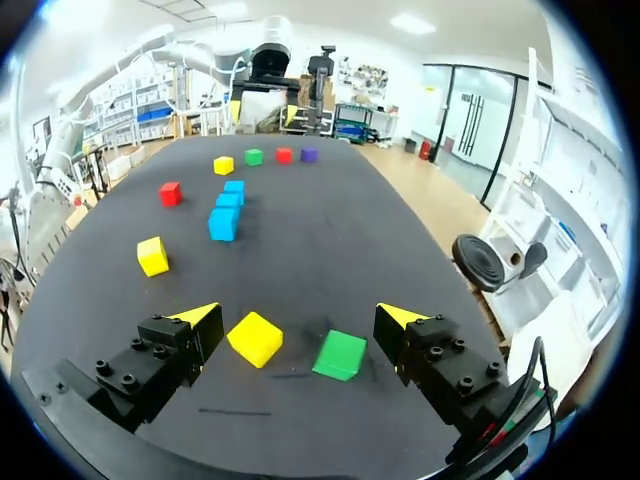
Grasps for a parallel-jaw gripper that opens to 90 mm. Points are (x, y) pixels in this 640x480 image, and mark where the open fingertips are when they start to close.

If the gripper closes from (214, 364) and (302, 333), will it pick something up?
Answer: Yes

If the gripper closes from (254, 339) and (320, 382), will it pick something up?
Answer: No

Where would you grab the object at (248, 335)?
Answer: [[233, 326], [283, 364]]

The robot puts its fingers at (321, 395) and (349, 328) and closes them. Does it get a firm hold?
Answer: Yes

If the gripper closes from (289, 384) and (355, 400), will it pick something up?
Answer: No

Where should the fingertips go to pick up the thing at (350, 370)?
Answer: [[306, 349], [366, 368]]

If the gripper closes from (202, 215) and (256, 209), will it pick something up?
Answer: Yes

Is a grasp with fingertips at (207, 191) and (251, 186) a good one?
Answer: No

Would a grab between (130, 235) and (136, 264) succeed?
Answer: No

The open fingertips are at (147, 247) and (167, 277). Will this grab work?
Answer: Yes

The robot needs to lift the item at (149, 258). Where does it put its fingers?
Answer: [[137, 268], [174, 255]]

